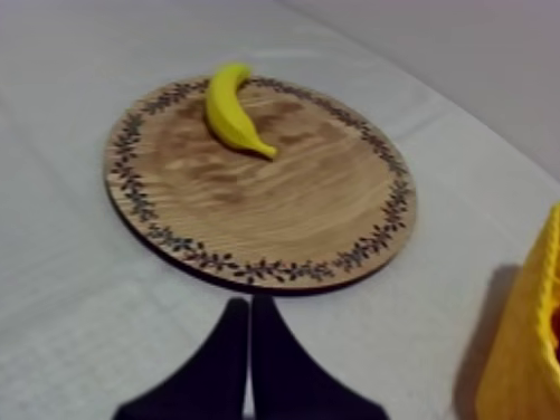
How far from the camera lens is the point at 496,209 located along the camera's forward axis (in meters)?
0.464

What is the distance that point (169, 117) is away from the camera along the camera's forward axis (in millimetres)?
434

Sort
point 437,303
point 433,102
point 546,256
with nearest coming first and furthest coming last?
1. point 546,256
2. point 437,303
3. point 433,102

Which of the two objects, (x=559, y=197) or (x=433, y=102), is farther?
(x=433, y=102)

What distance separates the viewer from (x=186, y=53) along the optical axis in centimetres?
55.1

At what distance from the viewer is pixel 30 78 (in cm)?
44.4

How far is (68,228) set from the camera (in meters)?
0.318

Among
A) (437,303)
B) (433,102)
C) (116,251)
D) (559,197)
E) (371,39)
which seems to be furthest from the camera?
(371,39)

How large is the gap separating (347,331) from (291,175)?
16.5 cm

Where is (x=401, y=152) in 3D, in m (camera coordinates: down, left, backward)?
(-0.068, -0.143, -0.495)

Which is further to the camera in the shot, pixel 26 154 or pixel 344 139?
pixel 344 139

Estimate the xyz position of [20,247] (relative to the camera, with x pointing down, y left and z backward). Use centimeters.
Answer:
(2.9, 20.1, -29.4)

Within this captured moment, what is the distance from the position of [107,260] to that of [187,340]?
0.288 ft

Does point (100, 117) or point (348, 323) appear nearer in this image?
point (348, 323)

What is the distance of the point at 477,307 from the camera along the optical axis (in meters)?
0.356

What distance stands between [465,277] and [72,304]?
1.102 feet

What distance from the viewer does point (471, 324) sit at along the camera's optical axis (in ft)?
1.121

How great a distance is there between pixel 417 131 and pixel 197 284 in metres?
0.363

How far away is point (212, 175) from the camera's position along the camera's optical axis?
15.50 inches

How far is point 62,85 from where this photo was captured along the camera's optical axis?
445mm

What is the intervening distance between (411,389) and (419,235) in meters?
0.161

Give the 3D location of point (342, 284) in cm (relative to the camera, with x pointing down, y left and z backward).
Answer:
(5.9, -5.0, -34.2)

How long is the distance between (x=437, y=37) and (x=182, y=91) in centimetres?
41.8
